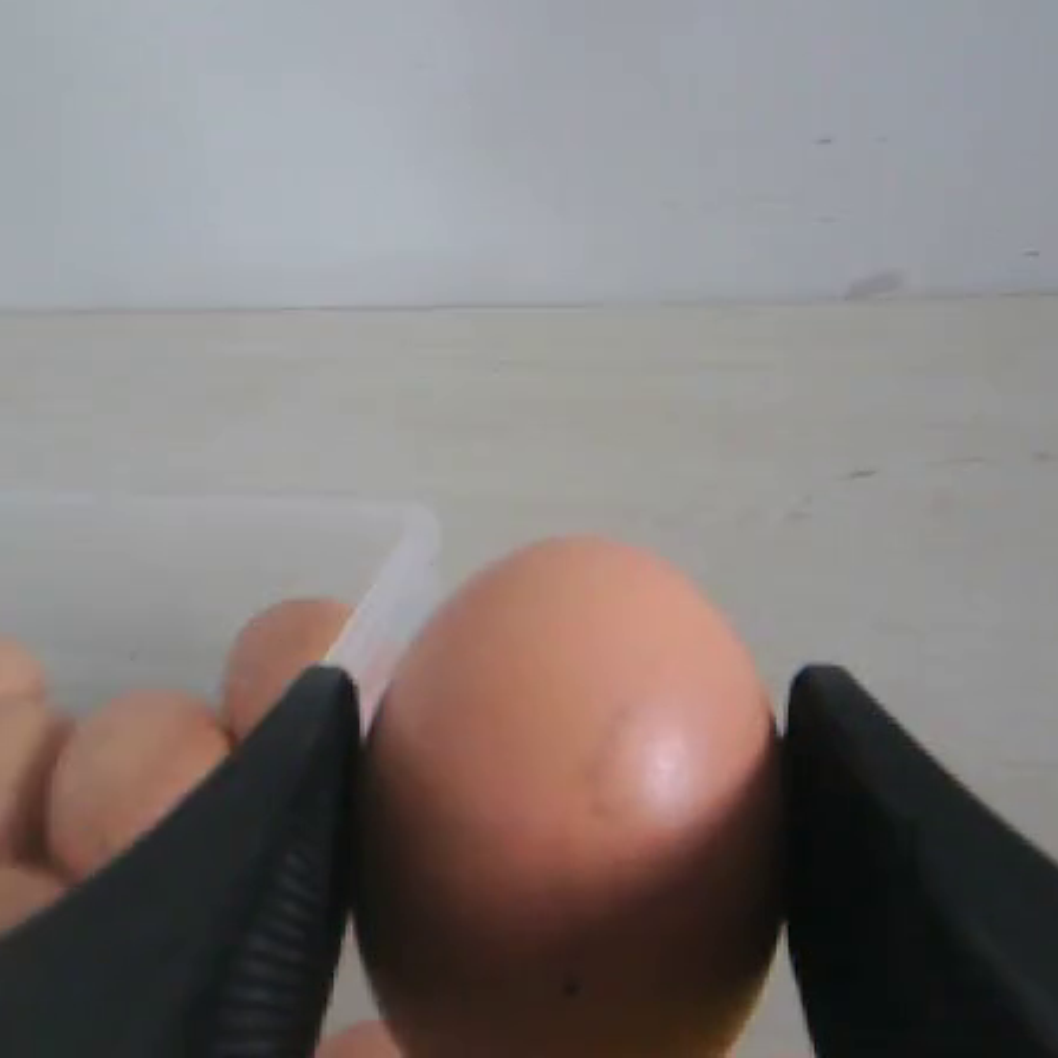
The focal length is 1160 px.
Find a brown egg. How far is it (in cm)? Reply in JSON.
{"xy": [571, 791], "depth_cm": 9.2}
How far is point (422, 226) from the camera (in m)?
0.529
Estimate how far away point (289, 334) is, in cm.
56.9
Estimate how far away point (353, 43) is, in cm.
48.3
